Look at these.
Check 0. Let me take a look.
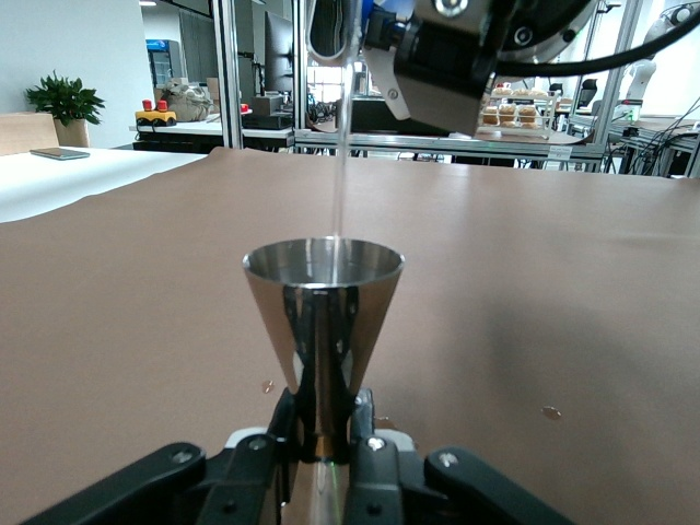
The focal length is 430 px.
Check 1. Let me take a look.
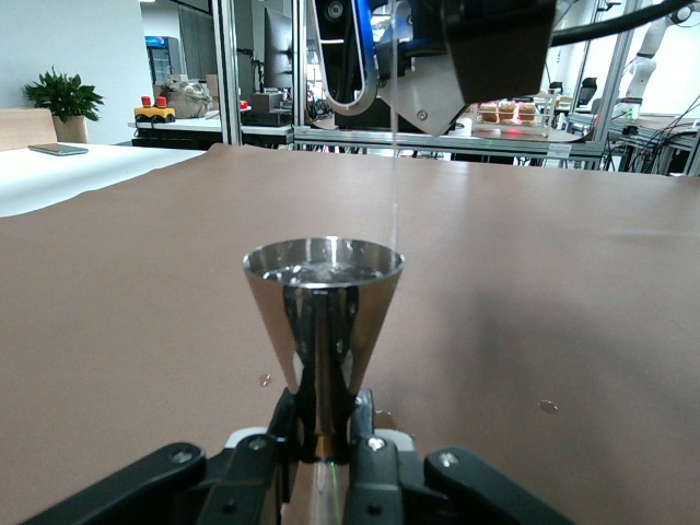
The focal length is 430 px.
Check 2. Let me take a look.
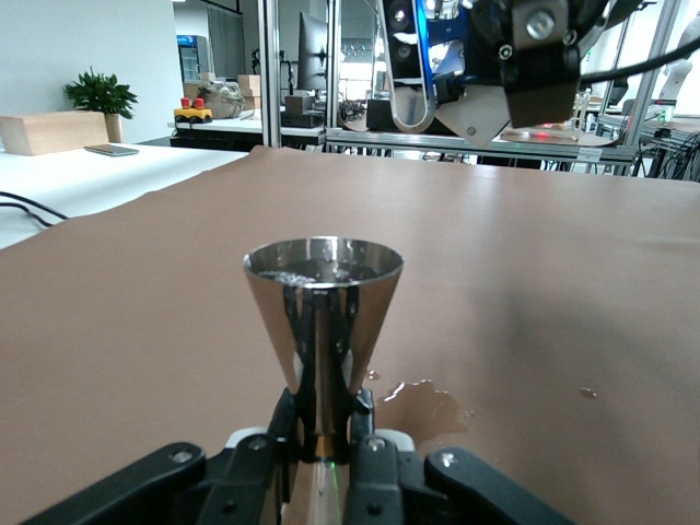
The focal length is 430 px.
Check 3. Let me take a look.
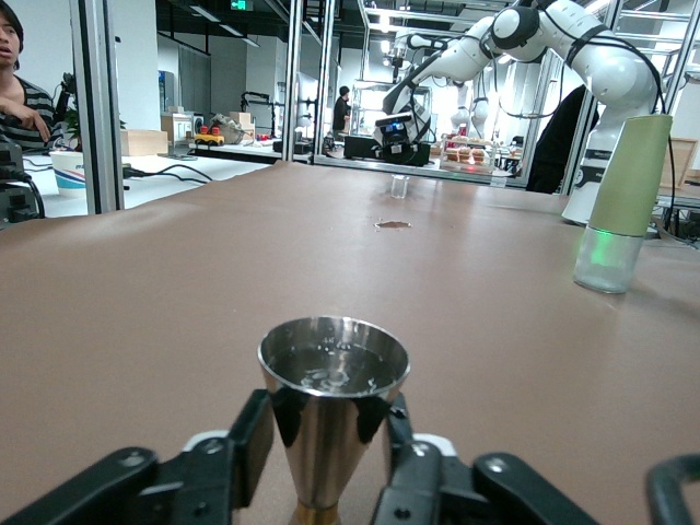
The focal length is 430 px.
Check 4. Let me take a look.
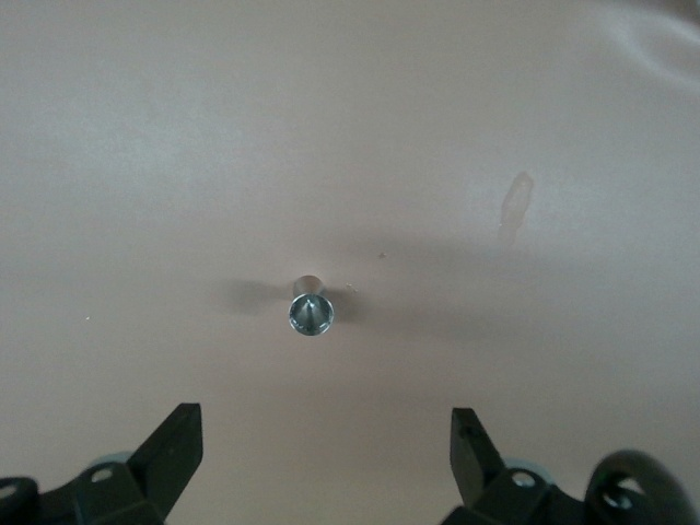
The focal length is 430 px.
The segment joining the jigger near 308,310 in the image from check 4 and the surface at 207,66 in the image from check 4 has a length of 32.0 cm.
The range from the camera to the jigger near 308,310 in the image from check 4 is 46.7 cm.
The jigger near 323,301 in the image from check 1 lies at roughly 11.0 cm from the camera.
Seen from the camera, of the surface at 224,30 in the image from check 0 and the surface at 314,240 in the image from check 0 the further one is the surface at 224,30 in the image from check 0.
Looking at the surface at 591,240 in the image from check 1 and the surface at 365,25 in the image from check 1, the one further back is the surface at 591,240 in the image from check 1.
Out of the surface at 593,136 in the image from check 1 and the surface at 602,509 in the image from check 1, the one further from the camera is the surface at 593,136 in the image from check 1.
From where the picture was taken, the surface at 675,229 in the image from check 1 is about 61.5 cm away.
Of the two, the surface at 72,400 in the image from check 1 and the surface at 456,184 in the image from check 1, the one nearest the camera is the surface at 72,400 in the image from check 1.
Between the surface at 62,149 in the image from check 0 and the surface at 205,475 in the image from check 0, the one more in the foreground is the surface at 205,475 in the image from check 0.
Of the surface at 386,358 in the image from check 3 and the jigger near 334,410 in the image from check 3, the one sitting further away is the surface at 386,358 in the image from check 3.
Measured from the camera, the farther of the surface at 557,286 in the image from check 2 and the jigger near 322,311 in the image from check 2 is the surface at 557,286 in the image from check 2.
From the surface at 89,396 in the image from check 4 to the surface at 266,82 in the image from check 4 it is 46.9 cm.
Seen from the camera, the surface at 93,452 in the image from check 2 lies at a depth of 24.1 cm.
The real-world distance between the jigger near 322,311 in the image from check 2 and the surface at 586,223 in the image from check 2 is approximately 69.0 cm.
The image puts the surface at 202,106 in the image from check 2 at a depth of 188.2 cm.
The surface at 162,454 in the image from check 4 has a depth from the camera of 12.5 cm.
